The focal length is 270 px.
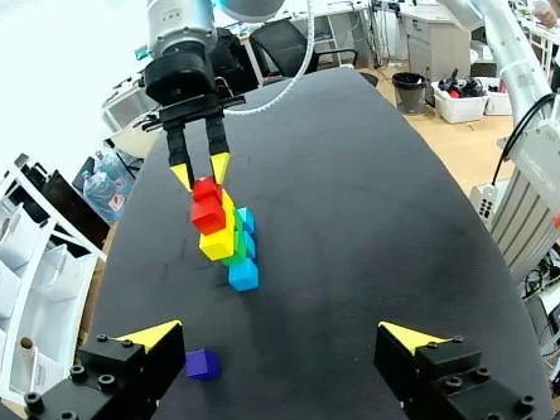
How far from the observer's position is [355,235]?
35.3 cm

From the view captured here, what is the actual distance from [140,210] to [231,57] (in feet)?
5.689

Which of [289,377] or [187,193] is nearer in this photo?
[289,377]

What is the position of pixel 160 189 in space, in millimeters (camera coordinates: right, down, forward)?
(-280, -51, 581)

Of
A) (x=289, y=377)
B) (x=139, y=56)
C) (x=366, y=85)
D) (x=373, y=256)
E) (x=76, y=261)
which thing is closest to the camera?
(x=289, y=377)

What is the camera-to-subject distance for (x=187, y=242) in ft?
1.434

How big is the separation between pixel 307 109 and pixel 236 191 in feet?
0.974

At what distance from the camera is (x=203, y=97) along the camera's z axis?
0.292m

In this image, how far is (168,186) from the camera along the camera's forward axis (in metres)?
0.579

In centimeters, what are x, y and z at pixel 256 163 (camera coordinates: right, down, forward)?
(-4.7, -9.4, 52.8)

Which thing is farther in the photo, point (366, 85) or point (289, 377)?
point (366, 85)

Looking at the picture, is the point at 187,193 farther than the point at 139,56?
No

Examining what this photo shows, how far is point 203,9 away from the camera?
26.8 cm

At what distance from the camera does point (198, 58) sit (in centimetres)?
24.8

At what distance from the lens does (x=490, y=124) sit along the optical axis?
1489 mm

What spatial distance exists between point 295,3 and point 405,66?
1.340 meters

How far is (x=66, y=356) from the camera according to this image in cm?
98.6

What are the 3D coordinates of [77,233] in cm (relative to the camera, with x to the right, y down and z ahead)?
(-135.4, 13.4, 139.7)

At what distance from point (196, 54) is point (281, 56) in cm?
130.0

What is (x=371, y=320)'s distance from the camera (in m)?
0.268

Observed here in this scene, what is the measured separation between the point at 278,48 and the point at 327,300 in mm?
1469

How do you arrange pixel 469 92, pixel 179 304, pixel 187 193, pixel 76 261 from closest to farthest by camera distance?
pixel 179 304 → pixel 187 193 → pixel 76 261 → pixel 469 92

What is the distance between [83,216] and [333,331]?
2137mm
